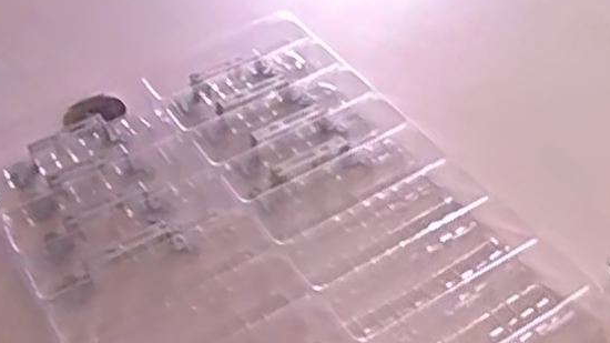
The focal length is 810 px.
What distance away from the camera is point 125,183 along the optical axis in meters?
0.69

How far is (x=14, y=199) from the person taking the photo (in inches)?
27.39

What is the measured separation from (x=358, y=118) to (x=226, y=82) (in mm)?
147

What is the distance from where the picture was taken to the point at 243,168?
2.300ft

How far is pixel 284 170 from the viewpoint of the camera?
0.67 metres

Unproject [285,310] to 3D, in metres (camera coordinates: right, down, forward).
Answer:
(-0.014, 0.099, 0.575)

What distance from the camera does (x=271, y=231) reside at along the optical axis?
666mm

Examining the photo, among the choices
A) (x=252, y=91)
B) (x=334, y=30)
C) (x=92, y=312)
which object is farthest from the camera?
(x=334, y=30)

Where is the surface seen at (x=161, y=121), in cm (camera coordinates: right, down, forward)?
(-13.4, -4.6, 75.3)

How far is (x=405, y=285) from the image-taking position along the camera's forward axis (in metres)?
0.61

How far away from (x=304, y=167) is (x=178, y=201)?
112mm

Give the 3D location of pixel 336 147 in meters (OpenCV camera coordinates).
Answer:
(0.027, -0.021, 0.694)

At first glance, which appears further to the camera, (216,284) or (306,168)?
(306,168)

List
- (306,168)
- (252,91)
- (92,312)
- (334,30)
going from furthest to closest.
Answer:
(334,30), (252,91), (306,168), (92,312)

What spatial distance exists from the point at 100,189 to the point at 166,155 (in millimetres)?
73

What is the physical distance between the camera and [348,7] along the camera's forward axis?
926 mm

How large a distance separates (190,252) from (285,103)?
196 mm

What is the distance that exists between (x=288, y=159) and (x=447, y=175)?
0.14 meters

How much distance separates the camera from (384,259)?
0.61m

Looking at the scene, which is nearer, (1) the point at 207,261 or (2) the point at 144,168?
(1) the point at 207,261

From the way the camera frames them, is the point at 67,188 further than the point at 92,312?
Yes

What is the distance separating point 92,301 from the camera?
60.8cm

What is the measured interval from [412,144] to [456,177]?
4.9 centimetres
